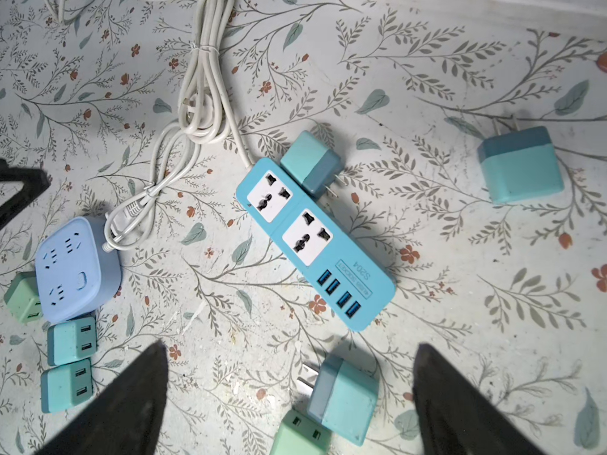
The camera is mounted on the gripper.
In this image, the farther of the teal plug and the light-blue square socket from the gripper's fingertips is the light-blue square socket.
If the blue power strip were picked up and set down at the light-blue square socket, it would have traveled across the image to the left.
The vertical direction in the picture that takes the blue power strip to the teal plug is down.
